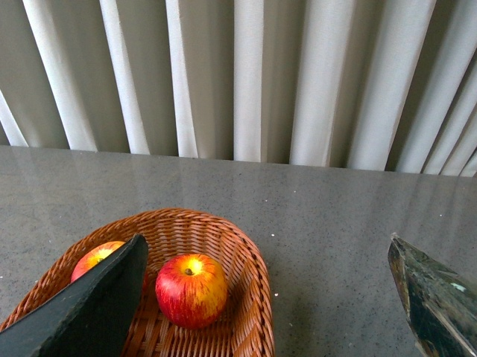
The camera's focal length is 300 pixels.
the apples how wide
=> Probably around 74 millimetres.
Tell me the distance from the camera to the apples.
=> 283 millimetres or so.
